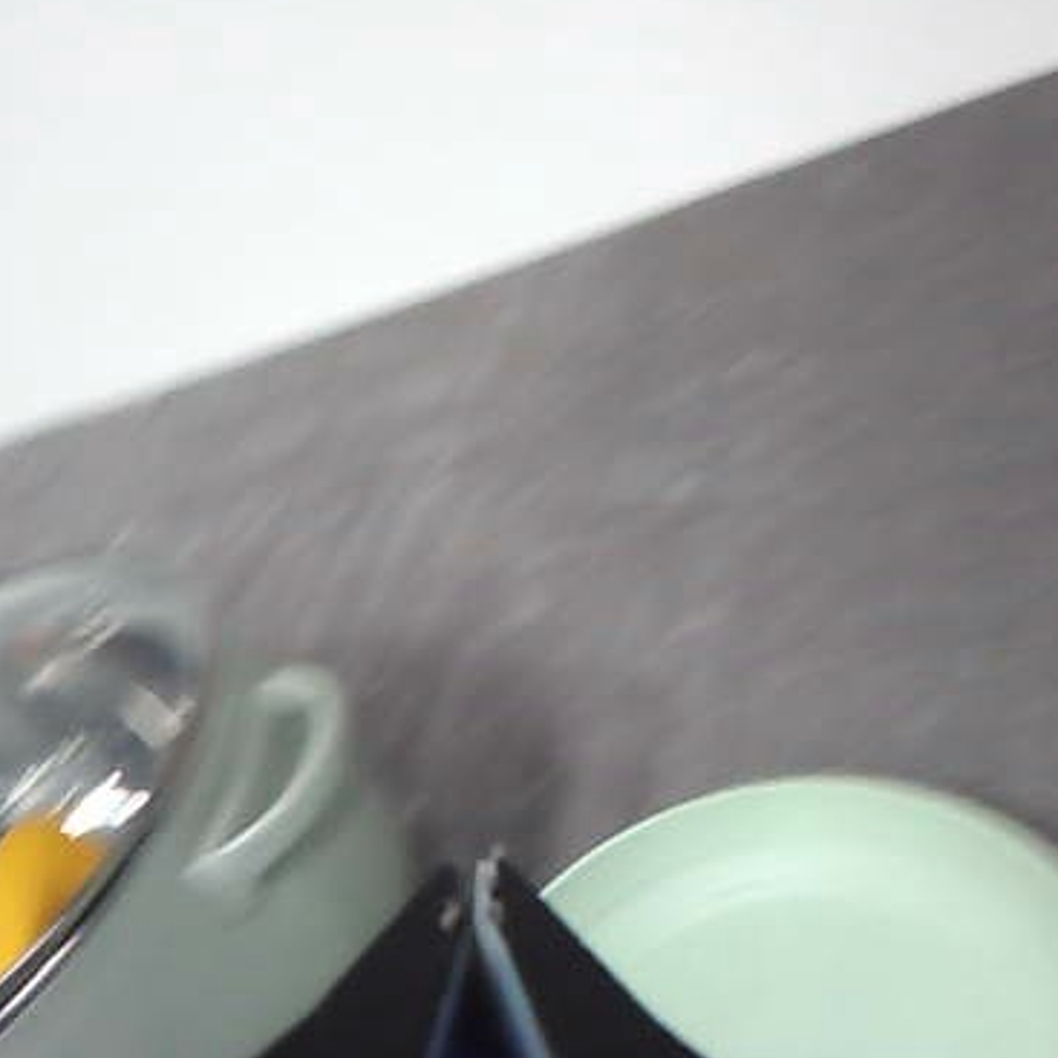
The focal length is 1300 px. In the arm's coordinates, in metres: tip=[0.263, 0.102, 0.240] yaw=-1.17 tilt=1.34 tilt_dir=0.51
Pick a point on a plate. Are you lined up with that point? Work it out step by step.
Plate: pixel (886, 958)
Spot straight below the gripper: below the image
Gap right in the image ≈ 0.025 m
Gap up in the image ≈ 0.148 m
Image right, in the arm's axes = (cos(yaw), sin(yaw)) = (cos(-1.17), sin(-1.17)) = (0.390, -0.921)
Image up, in the arm's axes = (-sin(yaw), cos(yaw)) = (0.921, 0.390)
Move = gap right · image right + gap up · image up = 0.025 · (0.390, -0.921) + 0.148 · (0.921, 0.390) = (0.146, 0.035) m
New position = tip + move = (0.263, 0.102) + (0.146, 0.035) = (0.409, 0.137) m
Distance to move = √(0.146² + 0.035²) = 0.150 m
Lined up (within 0.02 m)? 0.150 ≥ 0.02, so no
